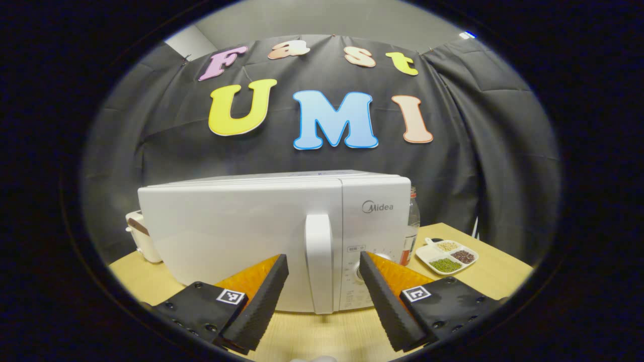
> Measured from the camera, is the spot at pixel <403, 101> farther than the spot at pixel <251, 210>? (yes/no)
Yes.
> In terms of depth, which comes first from the camera: the spot at pixel <266, 288> or the spot at pixel <276, 125>?
The spot at pixel <266, 288>.
> Please tell me the depth of the spot at pixel <358, 250> as seen from the camera. In centimetres, please. A rough figure will do. Say it as you would aloud.
Seventeen centimetres.
> What's the z-distance of the spot at pixel <203, 273> from the camera? In centimetres, please. A rough figure will do. Say it as you would aloud.
Sixteen centimetres.
> The spot at pixel <276, 125> from the spot at pixel <251, 210>, distance? In centimetres, please. A rough figure will do. Say it as you would aloud.
Fifty-eight centimetres.
